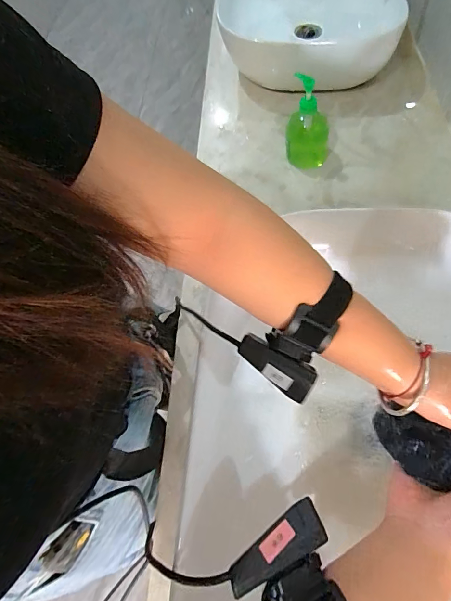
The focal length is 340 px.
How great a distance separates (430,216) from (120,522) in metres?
0.517

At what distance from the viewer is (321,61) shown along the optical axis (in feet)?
1.834

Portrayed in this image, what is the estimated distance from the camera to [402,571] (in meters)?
0.243

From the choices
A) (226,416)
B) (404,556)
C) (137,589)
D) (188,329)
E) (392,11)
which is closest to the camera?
(404,556)

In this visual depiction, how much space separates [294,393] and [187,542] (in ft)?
0.522

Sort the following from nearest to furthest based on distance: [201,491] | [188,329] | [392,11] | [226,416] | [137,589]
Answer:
[201,491], [226,416], [188,329], [392,11], [137,589]

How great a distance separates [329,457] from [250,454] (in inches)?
3.59

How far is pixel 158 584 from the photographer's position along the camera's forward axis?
0.468 m

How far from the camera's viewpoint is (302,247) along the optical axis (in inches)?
10.02

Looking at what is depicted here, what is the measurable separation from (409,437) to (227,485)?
0.622ft

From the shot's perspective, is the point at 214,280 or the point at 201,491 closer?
the point at 214,280

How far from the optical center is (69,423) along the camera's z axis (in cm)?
35.1

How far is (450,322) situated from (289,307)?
30.6cm

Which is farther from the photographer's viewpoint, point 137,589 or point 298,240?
point 137,589

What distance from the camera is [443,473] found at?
28.1 cm

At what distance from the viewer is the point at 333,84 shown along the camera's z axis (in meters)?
0.620

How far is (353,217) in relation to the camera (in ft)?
1.337

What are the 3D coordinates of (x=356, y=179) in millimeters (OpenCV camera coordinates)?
(251, -231, 573)

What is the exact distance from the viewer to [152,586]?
1.531 ft

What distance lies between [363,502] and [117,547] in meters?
0.298

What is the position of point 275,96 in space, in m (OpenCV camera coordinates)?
(0.117, -0.463, 0.681)

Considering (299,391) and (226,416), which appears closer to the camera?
(299,391)

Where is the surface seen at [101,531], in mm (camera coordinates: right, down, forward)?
(-117, 230, 442)
